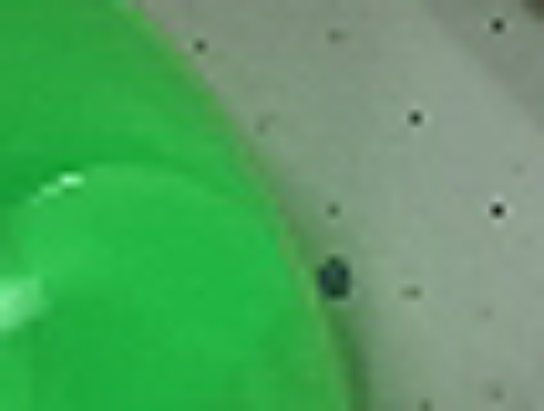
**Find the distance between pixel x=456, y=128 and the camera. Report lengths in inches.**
7.1 inches.

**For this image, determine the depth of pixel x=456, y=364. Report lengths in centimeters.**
18.0 centimeters.

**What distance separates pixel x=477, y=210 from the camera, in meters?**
0.178 meters.

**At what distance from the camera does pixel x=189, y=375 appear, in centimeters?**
21.5 centimeters.

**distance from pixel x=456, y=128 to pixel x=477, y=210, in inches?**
0.7 inches.

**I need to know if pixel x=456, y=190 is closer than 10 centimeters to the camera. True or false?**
False.

